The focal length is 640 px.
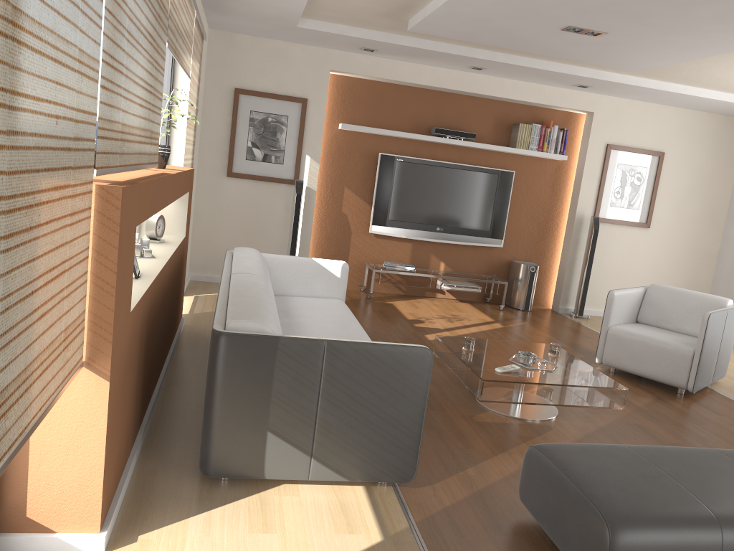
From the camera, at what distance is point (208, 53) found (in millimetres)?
6260

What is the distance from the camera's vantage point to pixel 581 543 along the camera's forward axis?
2.21 meters

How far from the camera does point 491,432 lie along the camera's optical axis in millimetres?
3557

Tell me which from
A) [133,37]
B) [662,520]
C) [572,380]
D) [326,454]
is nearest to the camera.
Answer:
[662,520]

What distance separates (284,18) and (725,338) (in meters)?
4.40

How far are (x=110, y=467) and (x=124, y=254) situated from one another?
0.75 metres

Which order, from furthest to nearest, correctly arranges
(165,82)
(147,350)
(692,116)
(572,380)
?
(692,116)
(165,82)
(572,380)
(147,350)

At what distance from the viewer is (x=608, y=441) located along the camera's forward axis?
143 inches

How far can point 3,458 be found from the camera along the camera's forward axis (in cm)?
132

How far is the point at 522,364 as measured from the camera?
12.8ft

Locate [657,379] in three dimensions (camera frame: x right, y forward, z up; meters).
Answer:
(2.20, 4.81, -0.79)

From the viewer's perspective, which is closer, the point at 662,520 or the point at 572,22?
the point at 662,520

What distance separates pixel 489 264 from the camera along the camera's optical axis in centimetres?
749

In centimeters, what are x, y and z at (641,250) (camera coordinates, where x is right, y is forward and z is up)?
(327, 755, 30)

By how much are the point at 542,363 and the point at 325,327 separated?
136 cm

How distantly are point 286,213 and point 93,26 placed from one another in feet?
16.3

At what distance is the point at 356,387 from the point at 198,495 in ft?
2.47

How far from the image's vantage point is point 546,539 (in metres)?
2.52

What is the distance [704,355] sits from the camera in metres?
4.63

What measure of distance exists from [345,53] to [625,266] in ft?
13.4

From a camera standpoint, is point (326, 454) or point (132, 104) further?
point (326, 454)

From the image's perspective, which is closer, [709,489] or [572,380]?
[709,489]

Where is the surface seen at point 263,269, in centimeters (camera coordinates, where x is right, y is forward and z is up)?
(-63, 385, 4)
